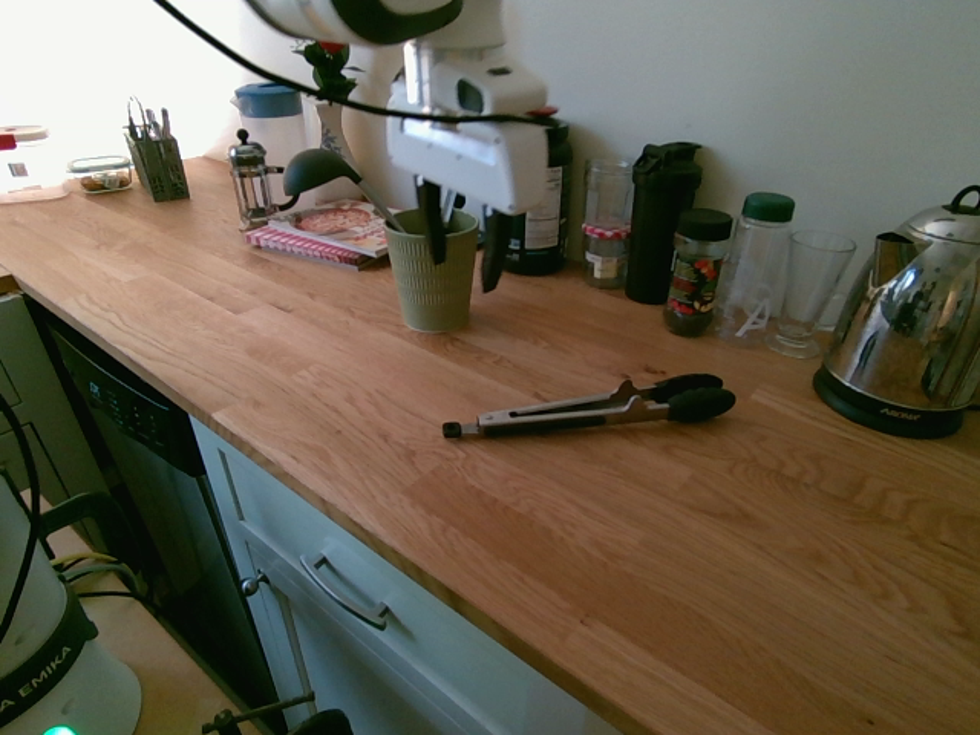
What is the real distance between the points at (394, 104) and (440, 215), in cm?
11.5
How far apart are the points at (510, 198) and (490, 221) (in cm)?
4.9
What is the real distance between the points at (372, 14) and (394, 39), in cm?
2.6
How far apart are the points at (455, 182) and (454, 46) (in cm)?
11.8
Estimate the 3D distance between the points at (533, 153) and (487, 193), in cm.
5.5
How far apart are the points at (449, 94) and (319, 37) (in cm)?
10.9
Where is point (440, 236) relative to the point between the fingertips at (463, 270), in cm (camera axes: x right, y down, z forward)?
-2.5, -3.8, 1.1
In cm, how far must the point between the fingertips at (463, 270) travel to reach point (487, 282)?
4.9
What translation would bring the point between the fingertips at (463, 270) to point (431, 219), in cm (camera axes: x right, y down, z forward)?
-3.4, -5.2, -0.7
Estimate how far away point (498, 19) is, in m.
0.49
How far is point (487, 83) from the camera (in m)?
0.47
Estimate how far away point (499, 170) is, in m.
0.51
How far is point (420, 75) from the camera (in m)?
0.50
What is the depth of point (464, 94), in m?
0.48
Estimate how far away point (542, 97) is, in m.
0.49
